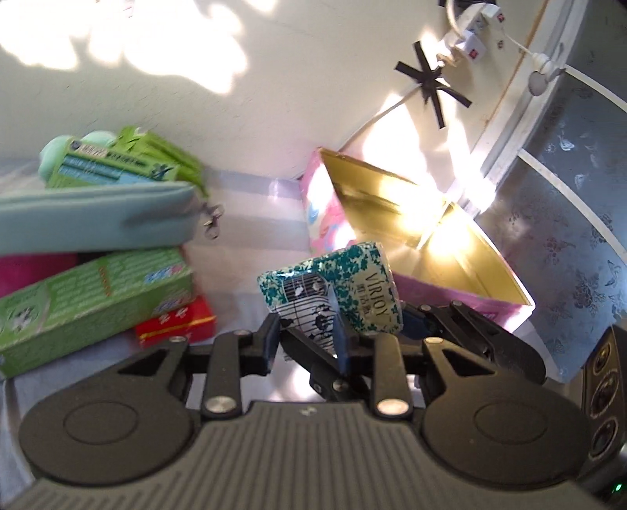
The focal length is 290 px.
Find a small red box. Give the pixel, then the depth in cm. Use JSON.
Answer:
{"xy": [180, 322], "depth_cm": 17.7}

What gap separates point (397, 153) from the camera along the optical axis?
52.5 centimetres

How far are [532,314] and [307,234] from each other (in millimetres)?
565

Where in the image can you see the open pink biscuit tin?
[392,243]

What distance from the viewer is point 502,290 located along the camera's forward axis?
0.38 metres

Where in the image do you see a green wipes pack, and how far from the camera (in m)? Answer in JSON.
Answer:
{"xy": [118, 165], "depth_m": 0.215}

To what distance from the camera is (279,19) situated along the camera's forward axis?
281 millimetres

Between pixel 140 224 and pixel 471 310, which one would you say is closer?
pixel 140 224

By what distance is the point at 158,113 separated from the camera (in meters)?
0.31

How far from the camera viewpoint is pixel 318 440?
0.05 meters

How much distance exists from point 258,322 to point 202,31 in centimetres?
33.4

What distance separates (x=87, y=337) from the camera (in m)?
0.14

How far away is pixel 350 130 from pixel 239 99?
0.19 m

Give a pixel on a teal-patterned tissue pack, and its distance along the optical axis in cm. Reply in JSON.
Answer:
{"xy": [337, 290], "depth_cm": 16.7}

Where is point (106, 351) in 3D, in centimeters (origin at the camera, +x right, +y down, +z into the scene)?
(-13.5, 6.6, 15.5)

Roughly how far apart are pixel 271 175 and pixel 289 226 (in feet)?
0.47

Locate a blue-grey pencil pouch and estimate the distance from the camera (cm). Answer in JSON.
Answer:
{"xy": [94, 220], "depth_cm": 12.8}

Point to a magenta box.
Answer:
(35,271)

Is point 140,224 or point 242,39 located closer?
point 140,224

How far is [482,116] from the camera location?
0.53m

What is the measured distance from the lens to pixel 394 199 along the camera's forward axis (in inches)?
20.60

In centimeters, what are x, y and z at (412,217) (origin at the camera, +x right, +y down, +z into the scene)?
(20.7, -7.1, 54.8)

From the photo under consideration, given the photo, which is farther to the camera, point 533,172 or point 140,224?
point 533,172
